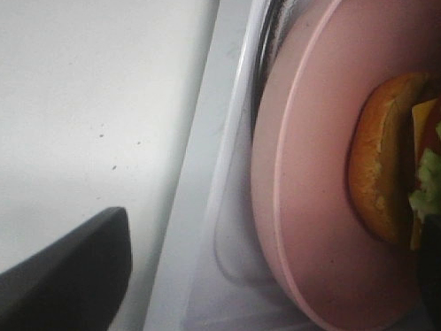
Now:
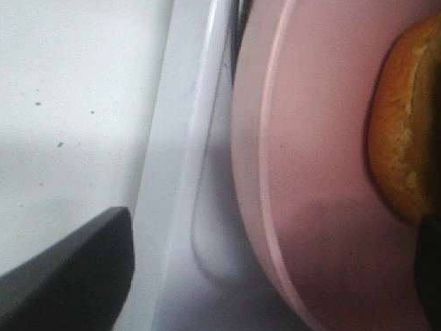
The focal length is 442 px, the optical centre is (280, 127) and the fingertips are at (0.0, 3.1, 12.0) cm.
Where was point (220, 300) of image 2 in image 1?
[237, 294]
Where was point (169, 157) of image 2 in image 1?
[198, 182]
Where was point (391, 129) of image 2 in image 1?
[366, 163]
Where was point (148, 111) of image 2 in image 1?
[181, 144]
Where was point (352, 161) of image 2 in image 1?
[337, 188]
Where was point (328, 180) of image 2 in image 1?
[319, 201]
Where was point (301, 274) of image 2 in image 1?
[297, 274]
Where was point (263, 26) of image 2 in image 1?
[277, 88]
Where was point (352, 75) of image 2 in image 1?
[339, 120]
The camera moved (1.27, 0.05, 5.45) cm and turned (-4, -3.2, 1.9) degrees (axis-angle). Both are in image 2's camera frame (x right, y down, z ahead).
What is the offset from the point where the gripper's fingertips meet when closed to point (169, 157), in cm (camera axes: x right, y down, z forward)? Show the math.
In image 1: (198, 182)
Lens distortion: small
With the camera's turn undone = (198, 182) rotated by (4, 3.2, -1.9) degrees = (225, 153)
Parallax in x = 225 - 169 = 56 px
Pixels from centre = 225 - 280 = -55 px
Depth = (focal length * move right - pixels from centre * move ahead) / parallax = (442 * 1.27 - (-55) * 5.45) / 56 = (561.34 - (-299.75)) / 56 = 861.09 / 56 = 15.4 cm
Right of the camera = (x - centre x) * depth / focal length = (169 - 280) * 15.4 / 442 = -3.9 cm
Down from the camera = (y - centre y) * depth / focal length = (157 - 127) * 15.4 / 442 = 1.0 cm
Offset = (right, down, depth) - fingertips = (-3.9, 1.0, 15.4) - (0.0, 3.1, 12.0) = (-3.9, -2.1, 3.4) cm
Between the fingers? no
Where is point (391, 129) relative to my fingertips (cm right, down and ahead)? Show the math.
In image 1: (366, 163)
Lens distortion: small
With the camera's turn undone = (366, 163) rotated by (4, 3.2, -1.9) degrees = (392, 129)
Parallax in x = 392 - 391 = 1 px, too small to triangulate
Depth by eye ≈ 19.4 cm
Right of the camera = (x - centre x) * depth / focal length = (391 - 280) * 19.4 / 442 = 4.9 cm
Down from the camera = (y - centre y) * depth / focal length = (129 - 127) * 19.4 / 442 = 0.1 cm
Offset = (right, down, depth) - fingertips = (4.9, 0.1, 19.4) - (0.0, 3.1, 12.0) = (4.9, -3.0, 7.4) cm
Between the fingers? no
